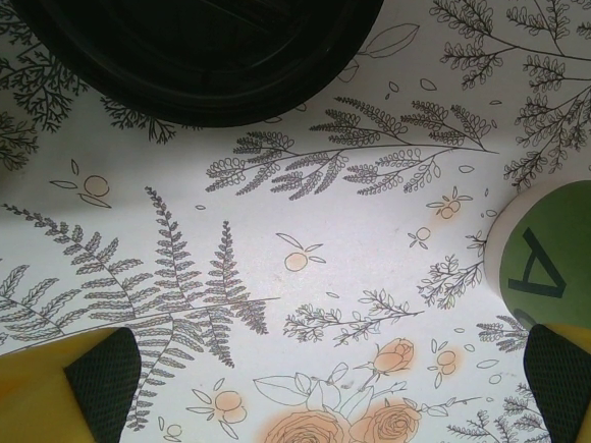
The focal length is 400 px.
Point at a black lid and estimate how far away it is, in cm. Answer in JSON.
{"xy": [196, 40], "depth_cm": 11.3}
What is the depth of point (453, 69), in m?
0.145
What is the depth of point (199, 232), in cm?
14.1
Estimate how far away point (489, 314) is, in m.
0.179
